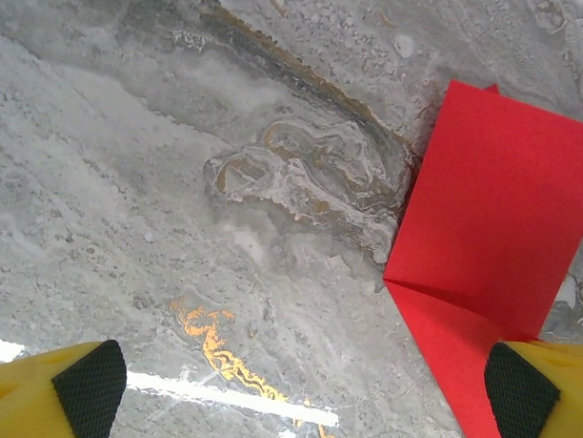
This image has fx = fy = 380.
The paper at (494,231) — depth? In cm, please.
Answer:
18.0 centimetres
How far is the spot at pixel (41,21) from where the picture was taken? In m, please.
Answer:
0.129 metres
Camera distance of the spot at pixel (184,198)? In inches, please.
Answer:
5.9 inches
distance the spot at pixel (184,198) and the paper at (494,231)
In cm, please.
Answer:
14.6 centimetres
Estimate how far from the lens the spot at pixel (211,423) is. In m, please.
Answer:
0.164 metres
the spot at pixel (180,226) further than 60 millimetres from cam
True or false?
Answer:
true
